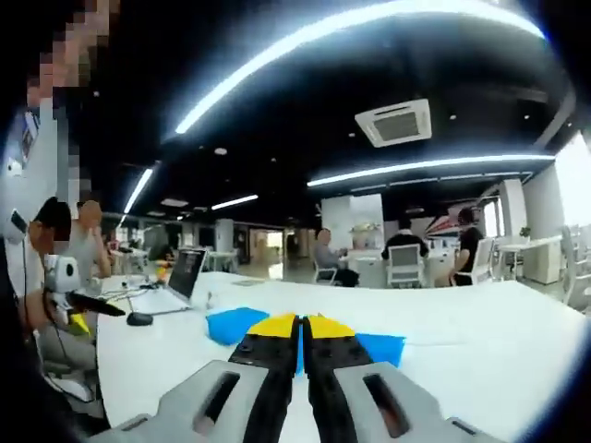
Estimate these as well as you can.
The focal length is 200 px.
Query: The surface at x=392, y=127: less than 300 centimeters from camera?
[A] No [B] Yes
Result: B
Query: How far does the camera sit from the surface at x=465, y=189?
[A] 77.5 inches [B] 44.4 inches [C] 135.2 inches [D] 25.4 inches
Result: C
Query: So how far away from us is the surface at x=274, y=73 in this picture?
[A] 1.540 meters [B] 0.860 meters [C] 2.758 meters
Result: A
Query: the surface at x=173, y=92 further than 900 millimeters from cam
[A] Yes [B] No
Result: A
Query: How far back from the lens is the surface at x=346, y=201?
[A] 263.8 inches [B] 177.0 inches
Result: B
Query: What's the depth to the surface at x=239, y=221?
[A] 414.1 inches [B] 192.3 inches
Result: B
